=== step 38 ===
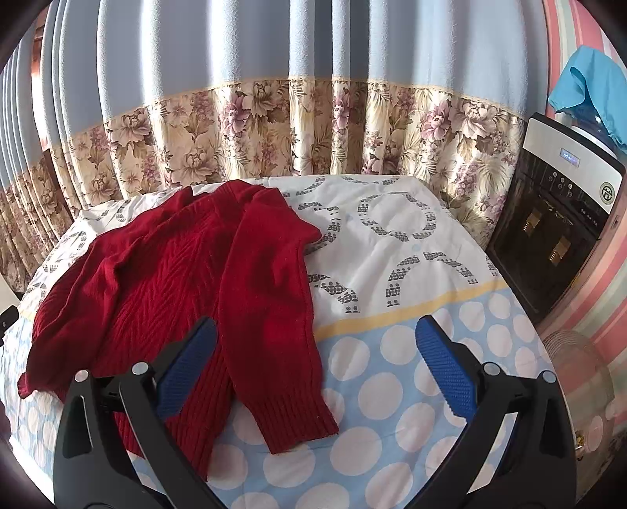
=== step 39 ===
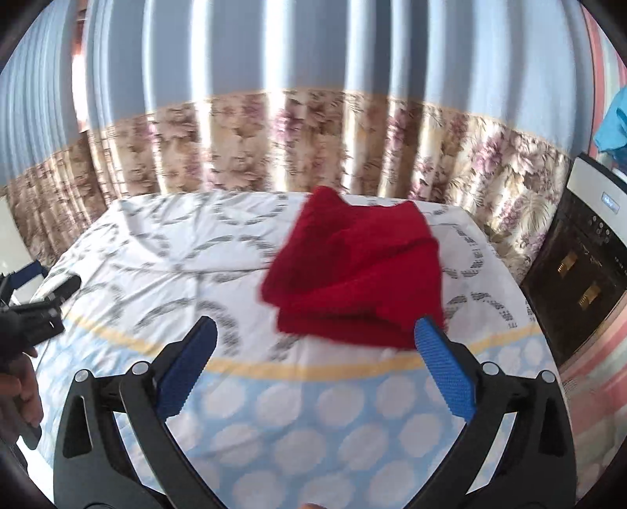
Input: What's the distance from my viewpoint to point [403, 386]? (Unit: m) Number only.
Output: 0.218
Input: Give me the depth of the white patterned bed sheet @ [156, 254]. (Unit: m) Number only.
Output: 0.382
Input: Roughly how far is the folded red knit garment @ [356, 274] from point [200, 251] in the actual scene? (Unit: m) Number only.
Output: 0.281
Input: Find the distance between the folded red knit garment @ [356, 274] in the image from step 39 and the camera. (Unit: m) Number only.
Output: 0.269
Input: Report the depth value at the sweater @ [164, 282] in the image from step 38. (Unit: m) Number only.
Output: 0.287
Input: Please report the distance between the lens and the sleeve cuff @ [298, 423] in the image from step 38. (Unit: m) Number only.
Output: 0.173
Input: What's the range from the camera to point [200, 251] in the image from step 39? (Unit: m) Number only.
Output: 0.395
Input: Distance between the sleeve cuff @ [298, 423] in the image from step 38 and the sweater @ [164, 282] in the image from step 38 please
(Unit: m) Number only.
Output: 0.247
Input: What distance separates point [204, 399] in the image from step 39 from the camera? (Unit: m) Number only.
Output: 0.202
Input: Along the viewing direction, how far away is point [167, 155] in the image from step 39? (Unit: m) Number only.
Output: 0.697
